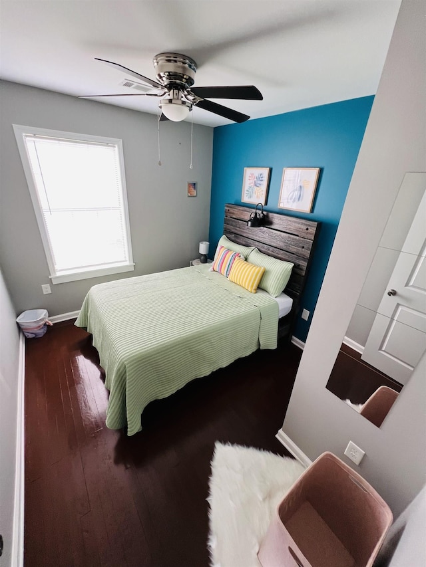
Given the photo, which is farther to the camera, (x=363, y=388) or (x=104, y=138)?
(x=104, y=138)

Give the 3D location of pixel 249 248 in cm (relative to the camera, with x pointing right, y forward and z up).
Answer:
(47, 296, 45)

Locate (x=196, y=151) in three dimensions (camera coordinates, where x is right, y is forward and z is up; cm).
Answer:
(-25, 340, 199)

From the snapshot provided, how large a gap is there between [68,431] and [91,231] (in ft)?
7.49

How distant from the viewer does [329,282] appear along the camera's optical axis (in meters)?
1.24

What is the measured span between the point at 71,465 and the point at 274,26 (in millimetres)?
2786

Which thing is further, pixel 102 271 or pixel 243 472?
pixel 102 271

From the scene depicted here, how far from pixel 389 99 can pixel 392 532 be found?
6.21 ft

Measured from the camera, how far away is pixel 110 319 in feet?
6.43

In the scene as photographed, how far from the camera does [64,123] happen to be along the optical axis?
7.93ft

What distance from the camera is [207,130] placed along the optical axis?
3.40 meters

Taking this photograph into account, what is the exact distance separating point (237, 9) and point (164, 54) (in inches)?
22.8

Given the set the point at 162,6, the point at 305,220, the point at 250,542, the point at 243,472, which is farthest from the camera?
the point at 305,220

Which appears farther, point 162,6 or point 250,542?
point 250,542

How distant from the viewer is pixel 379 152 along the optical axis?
955 millimetres

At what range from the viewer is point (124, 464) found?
153 centimetres

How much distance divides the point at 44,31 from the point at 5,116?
1.38 m

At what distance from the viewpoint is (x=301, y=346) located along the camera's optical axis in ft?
9.09

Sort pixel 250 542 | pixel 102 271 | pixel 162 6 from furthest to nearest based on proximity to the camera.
pixel 102 271 > pixel 250 542 > pixel 162 6

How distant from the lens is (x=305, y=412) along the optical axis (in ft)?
5.06

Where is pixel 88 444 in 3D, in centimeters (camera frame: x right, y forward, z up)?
(-90, 163, -116)

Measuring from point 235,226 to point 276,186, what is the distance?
0.79 m

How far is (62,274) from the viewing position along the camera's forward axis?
2.88 m
